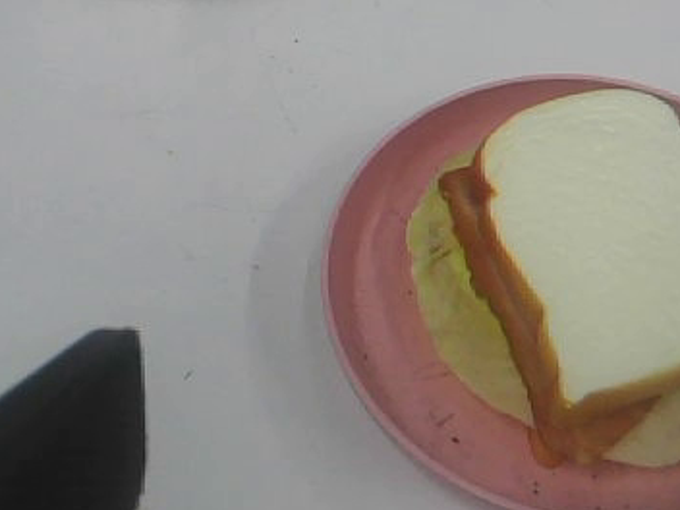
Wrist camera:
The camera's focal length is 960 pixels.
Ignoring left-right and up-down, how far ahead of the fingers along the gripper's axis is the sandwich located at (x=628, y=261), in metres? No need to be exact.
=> Still 0.22m.
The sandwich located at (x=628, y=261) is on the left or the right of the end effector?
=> Right, as far as I can tell.
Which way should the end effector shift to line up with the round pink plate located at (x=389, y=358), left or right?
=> Looks like left.
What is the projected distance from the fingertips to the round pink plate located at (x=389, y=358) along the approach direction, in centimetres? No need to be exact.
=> About 23cm along the axis.
